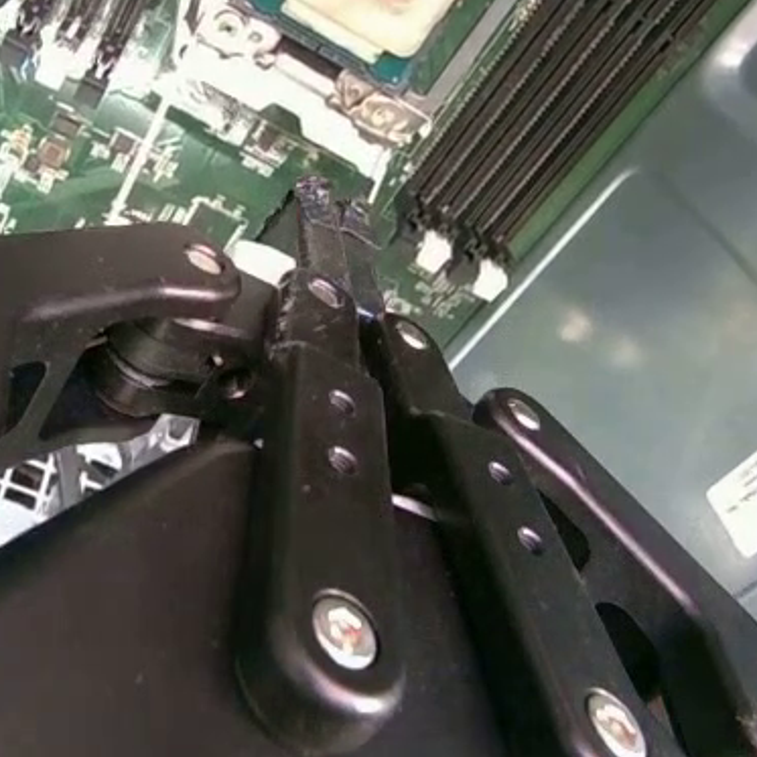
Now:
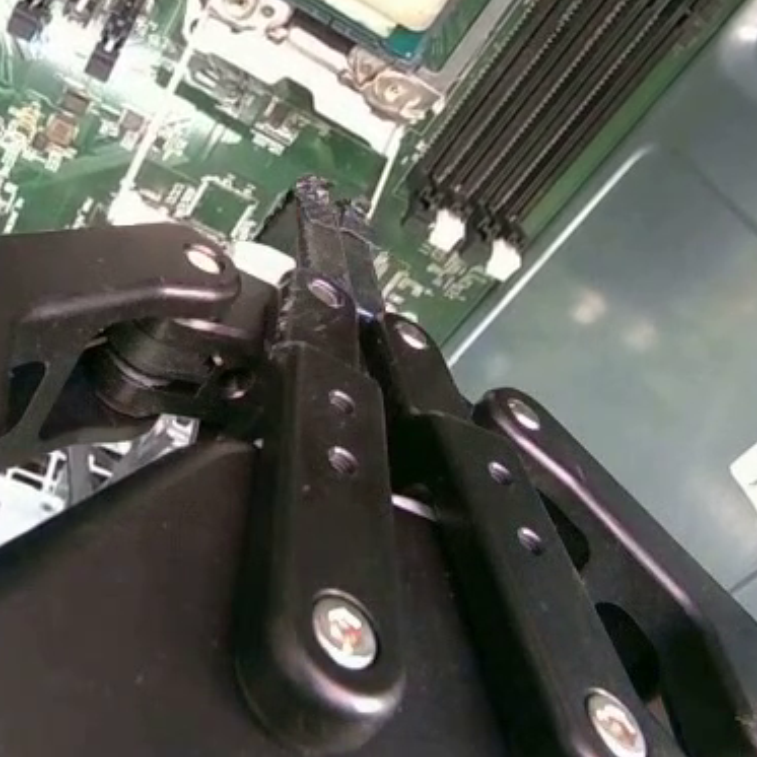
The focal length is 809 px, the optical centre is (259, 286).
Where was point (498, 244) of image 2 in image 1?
[485, 264]
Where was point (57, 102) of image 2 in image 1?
[49, 125]
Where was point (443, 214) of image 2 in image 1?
[430, 234]
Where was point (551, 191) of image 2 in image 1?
[537, 212]
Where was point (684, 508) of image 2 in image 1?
hidden
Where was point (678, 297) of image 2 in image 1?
[660, 321]
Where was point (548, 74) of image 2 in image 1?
[534, 98]
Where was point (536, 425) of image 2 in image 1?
on the gripper
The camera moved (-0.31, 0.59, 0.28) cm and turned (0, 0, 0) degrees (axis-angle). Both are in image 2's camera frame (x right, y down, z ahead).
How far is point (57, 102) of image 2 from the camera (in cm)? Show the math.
Same point in image 1: (49, 125)
Lens distortion: small
Corrected for the turn = (49, 125) rotated by (0, 0, 0) degrees = (49, 125)
Disparity in y = 125 - 102 = 23 px
Pixels from centre = 125 - 286 = -161 px
Depth = (focal length * move down - pixels from centre * move ahead) / disparity = (809 * 0.59 - (-161) * 0.28) / 23 = (477.31 - (-45.08)) / 23 = 522.39 / 23 = 22.7 cm
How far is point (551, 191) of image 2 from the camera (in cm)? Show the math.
Same point in image 1: (537, 212)
Lens distortion: small
Corrected for the turn = (537, 212) rotated by (0, 0, 0) degrees = (537, 212)
Disparity in y = 212 - 191 = 21 px
Pixels from centre = 212 - 286 = -74 px
Depth = (focal length * move down - pixels from centre * move ahead) / disparity = (809 * 0.59 - (-74) * 0.28) / 21 = (477.31 - (-20.72)) / 21 = 498.03 / 21 = 23.7 cm
